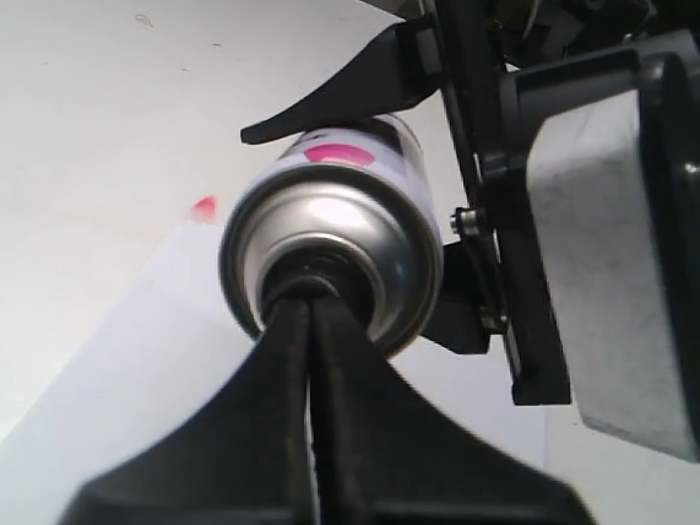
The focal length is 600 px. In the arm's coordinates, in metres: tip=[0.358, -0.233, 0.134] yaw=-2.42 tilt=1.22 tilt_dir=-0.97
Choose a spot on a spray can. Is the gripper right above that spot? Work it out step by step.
Spray can: at (332, 244)
Where the gripper would land: below the image
Error right in the image ≈ 0.002 m
Error up in the image ≈ 0.028 m
Image right, in the arm's axes = (cos(yaw), sin(yaw)) = (cos(-2.42), sin(-2.42)) = (-0.751, -0.661)
Image up, in the arm's axes = (-sin(yaw), cos(yaw)) = (0.661, -0.751)
Move = error right × image right + error up × image up = 0.002 × (-0.751, -0.661) + 0.028 × (0.661, -0.751) = (0.017, -0.022) m
New position = tip + move = (0.358, -0.233) + (0.017, -0.022) = (0.375, -0.255) m
Distance to move = √(0.017² + (-0.022)²) = 0.028 m
Lined up (within 0.02 m)? 0.028 ≥ 0.02, so no
